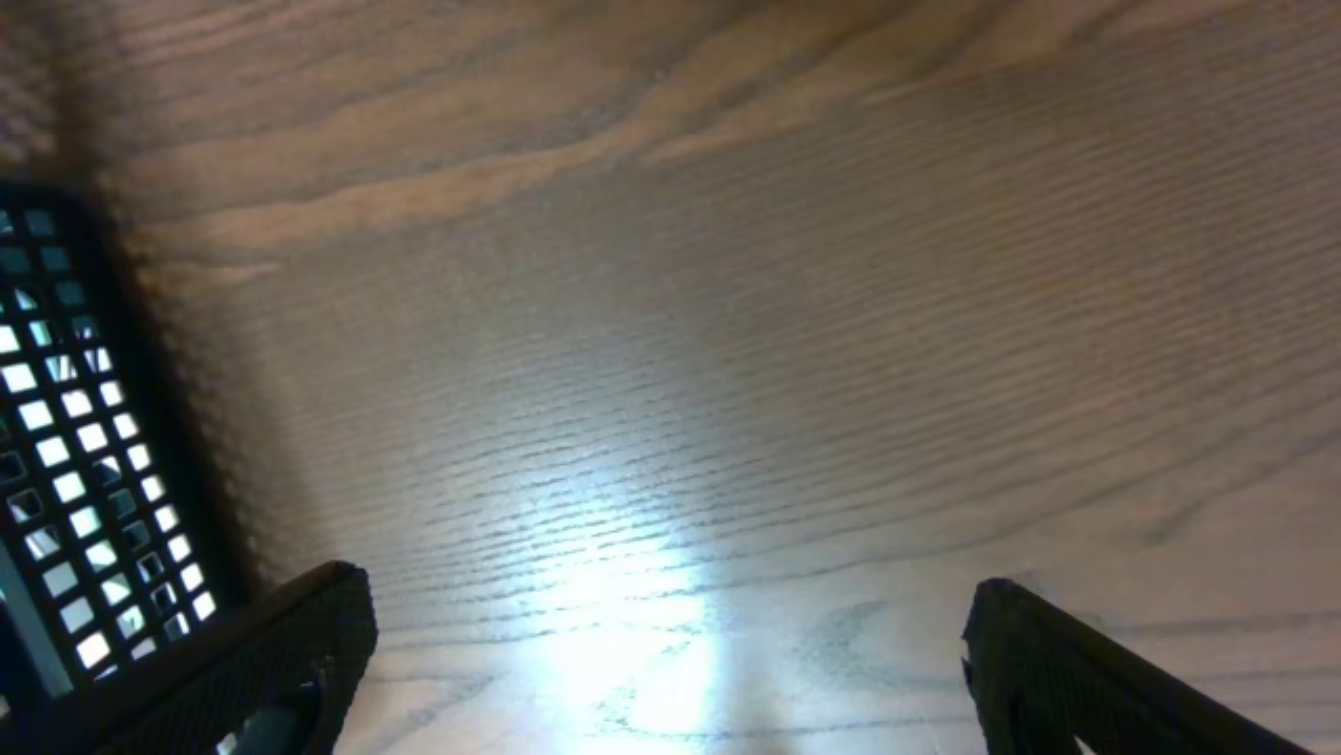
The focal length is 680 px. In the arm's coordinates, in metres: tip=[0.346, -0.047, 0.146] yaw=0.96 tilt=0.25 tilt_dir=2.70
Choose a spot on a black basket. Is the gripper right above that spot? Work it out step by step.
Black basket: at (118, 565)
Going straight down, the gripper lands at: (685, 391)
Gap right in the image ≈ -0.186 m
Gap up in the image ≈ -0.052 m
Image right, in the arm's axes = (cos(yaw), sin(yaw)) = (cos(0.96), sin(0.96)) = (0.574, 0.819)
Image up, in the arm's axes = (-sin(yaw), cos(yaw)) = (-0.819, 0.574)
Move = gap right × image right + gap up × image up = -0.186 × (0.574, 0.819) + (-0.052) × (-0.819, 0.574) = (-0.064, -0.182) m
Goal = tip + move = (0.346, -0.047) + (-0.064, -0.182) = (0.282, -0.229) m
Length of the move = √((-0.064)² + (-0.182)²) = 0.193 m
Lined up (within 0.02 m)? 0.193 ≥ 0.02, so no
